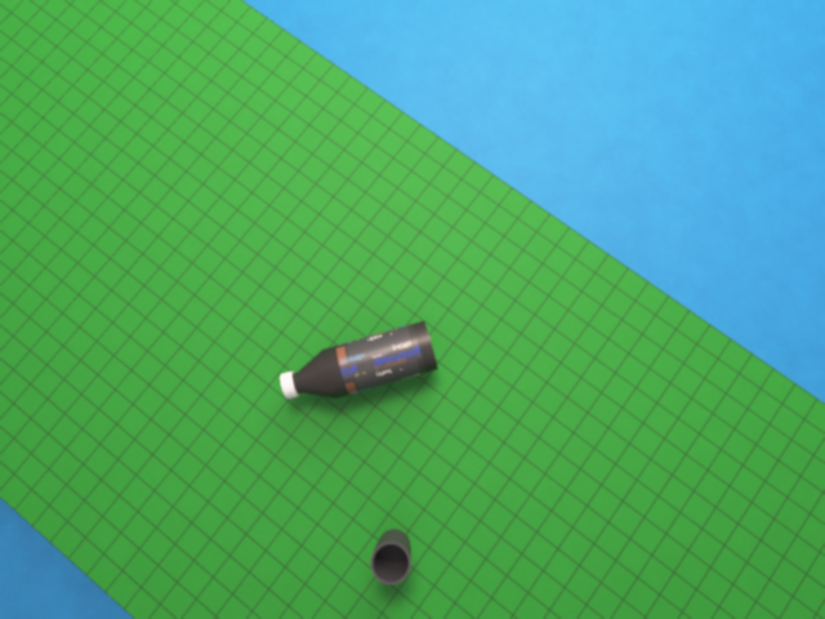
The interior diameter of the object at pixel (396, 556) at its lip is 1.5 inches.
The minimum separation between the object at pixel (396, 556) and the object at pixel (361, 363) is 6.4 inches.
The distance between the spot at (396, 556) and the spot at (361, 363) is 9.2 inches.
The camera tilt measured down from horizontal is 80°.
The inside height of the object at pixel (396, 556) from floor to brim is 2.4 inches.
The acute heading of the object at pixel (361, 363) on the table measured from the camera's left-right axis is 16°.
